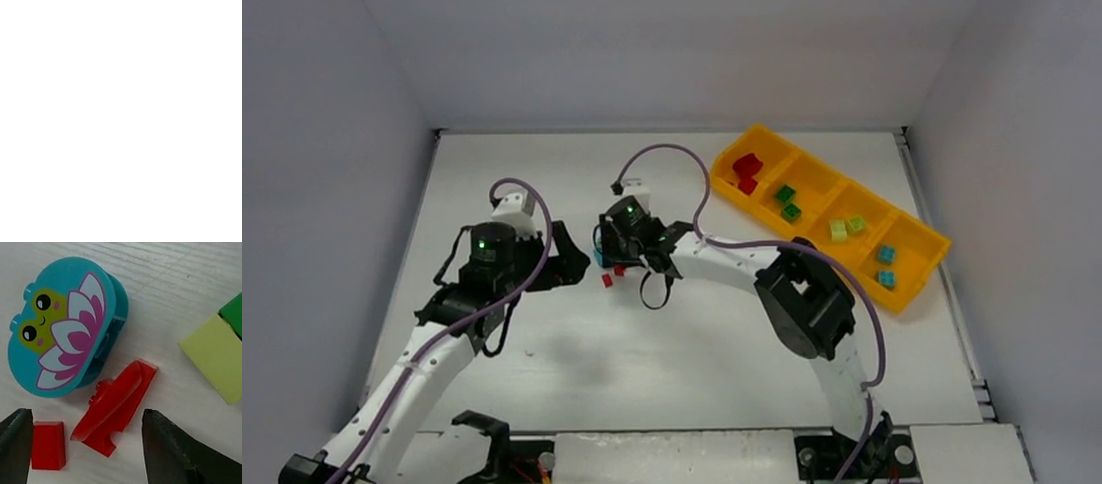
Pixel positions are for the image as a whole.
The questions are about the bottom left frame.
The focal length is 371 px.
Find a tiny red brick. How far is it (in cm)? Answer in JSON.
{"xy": [49, 444], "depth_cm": 19.0}
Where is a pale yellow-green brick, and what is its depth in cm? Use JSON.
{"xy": [222, 361], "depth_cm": 14.2}
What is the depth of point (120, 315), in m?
0.17
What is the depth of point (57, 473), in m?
0.20
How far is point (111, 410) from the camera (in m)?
0.15
